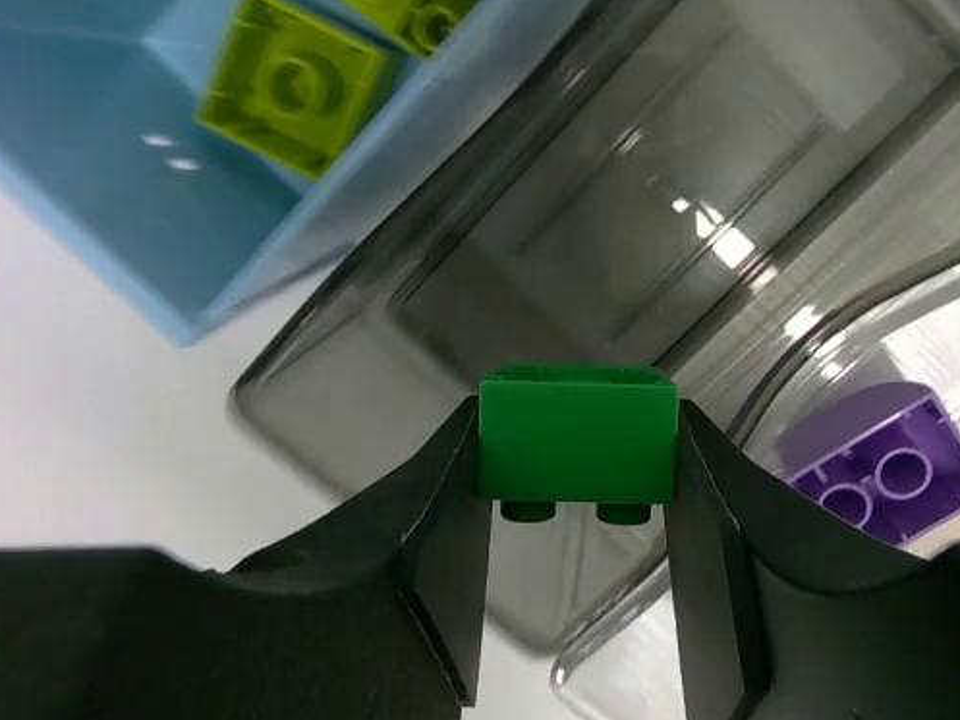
Q1. Straight-line distance from the fingertips of the gripper to the blue bin located at column 76, row 43: greater than 270 mm? (Y/N)
A1. N

Q2. Considering only the image's vertical axis, to reach the smoky grey bin located at column 694, row 197, which way does the blue bin located at column 76, row 43 need to move?
A2. down

Q3. Is the smoky grey bin located at column 694, row 197 situated to the left of the gripper? (Y/N)
A3. N

Q4. Which object has the larger distance to the gripper's fingertips, the smaller dark green brick located at column 578, row 437 or the purple brick located at column 885, row 454?
A4. the purple brick

Q5. would the smoky grey bin located at column 694, row 197 travel farther from the camera or closer to it on its way to the smaller dark green brick located at column 578, row 437?
A5. closer

